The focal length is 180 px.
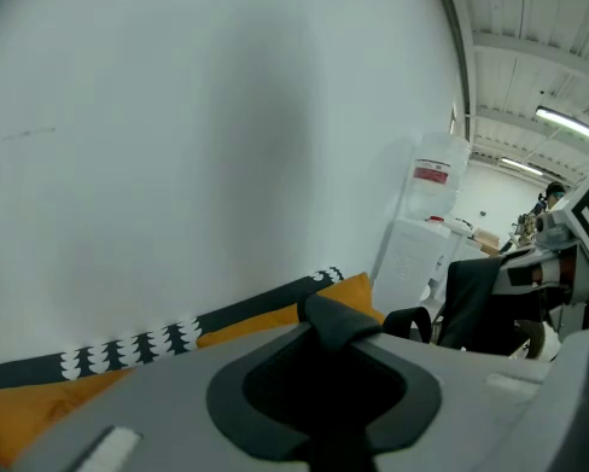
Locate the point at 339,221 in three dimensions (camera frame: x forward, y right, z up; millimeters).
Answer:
(617, 156, 51)

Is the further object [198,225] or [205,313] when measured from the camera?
[205,313]

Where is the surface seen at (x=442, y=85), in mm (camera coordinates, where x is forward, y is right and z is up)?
(911, 1122, 1242)

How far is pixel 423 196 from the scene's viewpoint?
0.773 m

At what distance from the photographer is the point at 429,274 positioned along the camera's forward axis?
2.499ft

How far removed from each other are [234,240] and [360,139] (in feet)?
1.628

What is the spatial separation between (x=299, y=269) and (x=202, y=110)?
0.471 metres

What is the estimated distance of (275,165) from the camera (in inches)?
15.36

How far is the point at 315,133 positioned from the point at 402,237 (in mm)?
728

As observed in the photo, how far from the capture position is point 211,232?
352mm

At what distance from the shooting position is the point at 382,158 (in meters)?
0.660

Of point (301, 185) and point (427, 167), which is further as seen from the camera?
point (427, 167)

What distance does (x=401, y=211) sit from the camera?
0.940m

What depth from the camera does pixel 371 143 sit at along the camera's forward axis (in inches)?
22.77

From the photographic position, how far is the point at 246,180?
1.186 ft

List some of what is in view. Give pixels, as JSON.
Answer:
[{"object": "black strap", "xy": [342, 322]}]

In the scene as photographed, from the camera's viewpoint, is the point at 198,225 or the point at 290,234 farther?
the point at 290,234

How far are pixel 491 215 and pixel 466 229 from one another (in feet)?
14.867
